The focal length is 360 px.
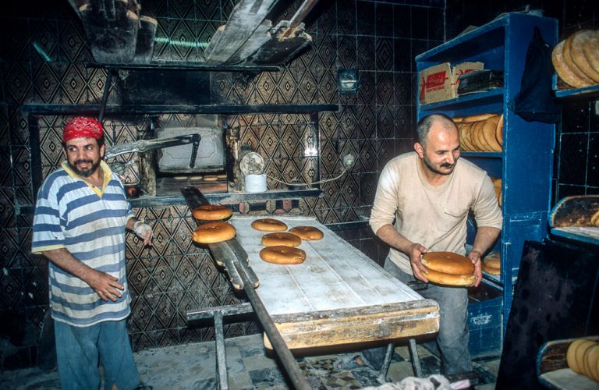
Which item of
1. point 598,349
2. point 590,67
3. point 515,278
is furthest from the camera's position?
point 515,278

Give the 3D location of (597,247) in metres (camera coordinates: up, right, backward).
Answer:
(-0.40, 2.28, -2.72)

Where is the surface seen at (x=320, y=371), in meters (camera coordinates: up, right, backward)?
(-1.76, 0.21, -3.54)

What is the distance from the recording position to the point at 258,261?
2426 mm

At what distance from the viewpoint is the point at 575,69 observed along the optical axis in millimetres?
2465

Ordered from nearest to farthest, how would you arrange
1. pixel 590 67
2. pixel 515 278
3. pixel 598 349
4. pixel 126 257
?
pixel 598 349 < pixel 590 67 < pixel 515 278 < pixel 126 257

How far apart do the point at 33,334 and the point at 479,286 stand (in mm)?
4874

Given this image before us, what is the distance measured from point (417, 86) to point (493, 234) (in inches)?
84.6

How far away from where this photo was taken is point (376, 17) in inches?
175

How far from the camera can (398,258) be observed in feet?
10.2

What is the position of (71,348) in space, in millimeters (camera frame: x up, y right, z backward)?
(-1181, -1758, -2744)

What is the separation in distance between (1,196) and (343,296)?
12.1ft

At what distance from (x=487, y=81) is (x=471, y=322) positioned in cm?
226

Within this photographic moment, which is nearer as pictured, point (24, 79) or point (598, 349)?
point (598, 349)

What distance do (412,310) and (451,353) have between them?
1257 mm

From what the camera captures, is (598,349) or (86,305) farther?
(86,305)

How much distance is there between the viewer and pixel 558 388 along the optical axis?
1.95 metres

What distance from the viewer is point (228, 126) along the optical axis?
166 inches

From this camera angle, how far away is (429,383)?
4.98ft

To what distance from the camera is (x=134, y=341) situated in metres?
4.04

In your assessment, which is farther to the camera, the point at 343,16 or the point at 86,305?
the point at 343,16

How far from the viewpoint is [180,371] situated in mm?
3691

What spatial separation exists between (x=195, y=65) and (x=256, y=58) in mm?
685
